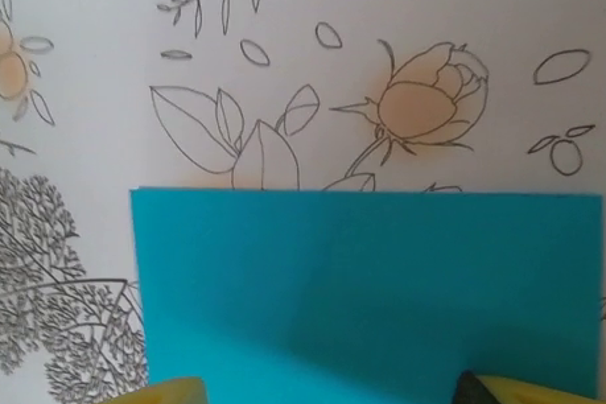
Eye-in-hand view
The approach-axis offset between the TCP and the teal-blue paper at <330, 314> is 1.3 cm.
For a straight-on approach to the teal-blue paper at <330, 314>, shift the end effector 0.1 cm to the left and 0.9 cm up.
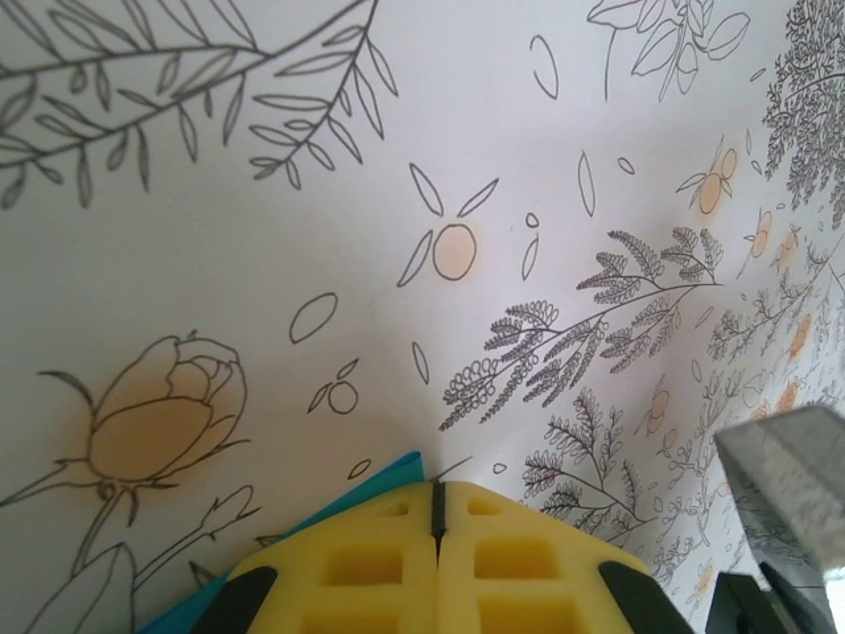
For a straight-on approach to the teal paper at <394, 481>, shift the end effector 0.7 cm to the left and 0.9 cm up.
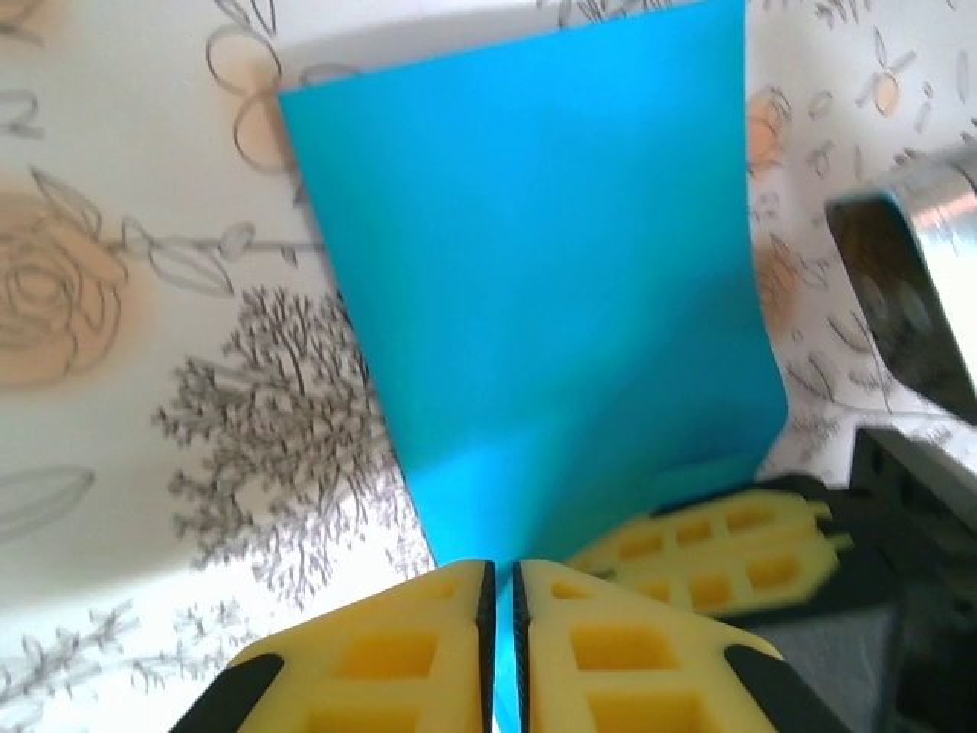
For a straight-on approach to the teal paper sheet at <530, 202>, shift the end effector 0.5 cm to the right and 5.1 cm up.
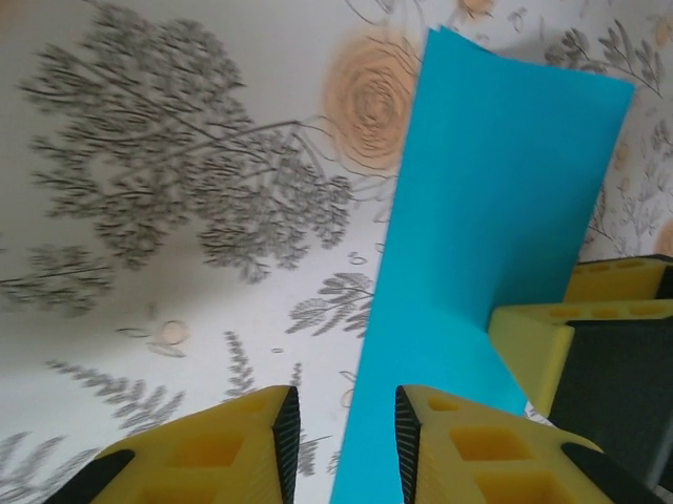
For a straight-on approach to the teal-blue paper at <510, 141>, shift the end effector 6.1 cm to the right and 4.3 cm up.
